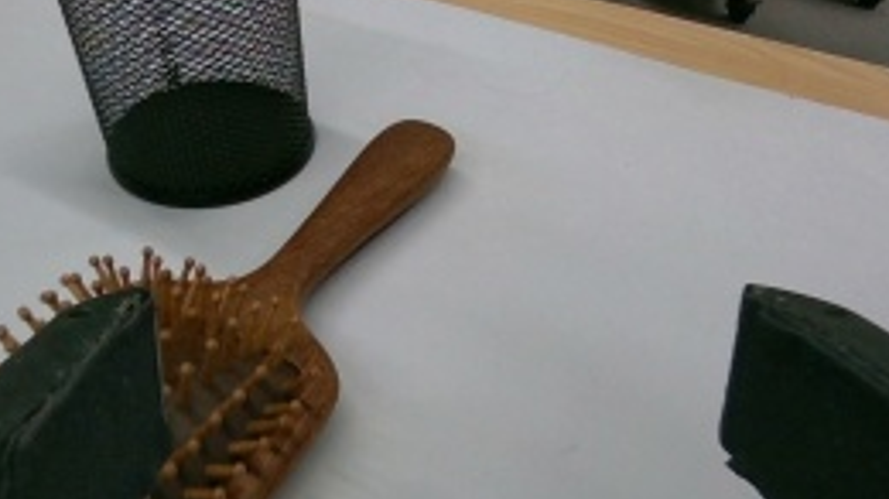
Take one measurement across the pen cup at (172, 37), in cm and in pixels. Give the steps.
True size ≈ 7.5 cm
Endpoints: (71, 41), (300, 32)
Apparent size = sqrt((300 - 71)^2 + (41 - 32)^2) = 229 px
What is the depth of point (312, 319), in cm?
23.3
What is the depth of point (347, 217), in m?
0.246
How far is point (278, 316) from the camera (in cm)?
20.7
